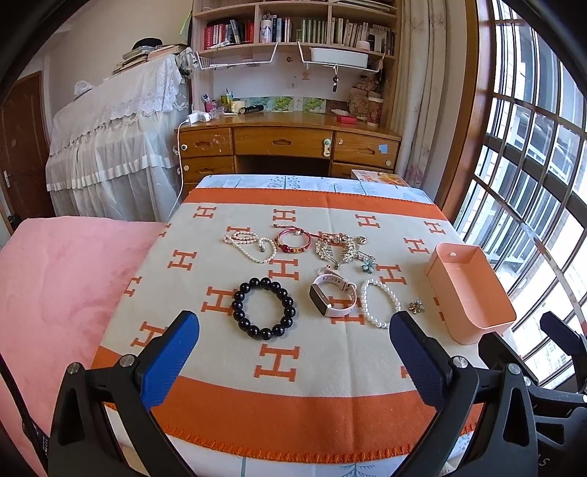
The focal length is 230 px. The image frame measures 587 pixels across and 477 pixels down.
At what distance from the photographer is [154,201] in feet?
3.739

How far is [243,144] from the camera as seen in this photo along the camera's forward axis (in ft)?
3.412

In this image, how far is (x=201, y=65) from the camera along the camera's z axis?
0.908 m

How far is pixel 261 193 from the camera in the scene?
526 mm

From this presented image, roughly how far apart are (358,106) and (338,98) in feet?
0.621

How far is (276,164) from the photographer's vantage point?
3.762 feet

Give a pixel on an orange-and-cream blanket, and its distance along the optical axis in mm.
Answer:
(294, 367), 232 mm

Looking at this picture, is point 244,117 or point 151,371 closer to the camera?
point 151,371

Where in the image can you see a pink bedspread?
(55, 286)

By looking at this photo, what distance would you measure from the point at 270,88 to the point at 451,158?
1209 mm

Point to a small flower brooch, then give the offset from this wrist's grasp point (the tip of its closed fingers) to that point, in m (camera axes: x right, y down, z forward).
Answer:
[415, 306], offset (0.182, 0.050, 0.159)

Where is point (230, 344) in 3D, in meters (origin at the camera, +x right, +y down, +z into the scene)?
(-0.075, 0.115, 0.250)

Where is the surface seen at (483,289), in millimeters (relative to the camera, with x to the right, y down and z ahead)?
(355, 75, 302)

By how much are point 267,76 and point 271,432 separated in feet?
5.583

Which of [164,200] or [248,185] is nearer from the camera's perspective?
[248,185]

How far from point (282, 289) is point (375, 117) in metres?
1.189

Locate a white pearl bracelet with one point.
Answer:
(380,303)

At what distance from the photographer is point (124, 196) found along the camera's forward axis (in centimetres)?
113.3

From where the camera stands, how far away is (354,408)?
19.3 centimetres

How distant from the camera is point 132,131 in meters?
0.905

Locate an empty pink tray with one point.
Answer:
(473,323)

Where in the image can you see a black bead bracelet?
(263, 308)

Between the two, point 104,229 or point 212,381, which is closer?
point 212,381
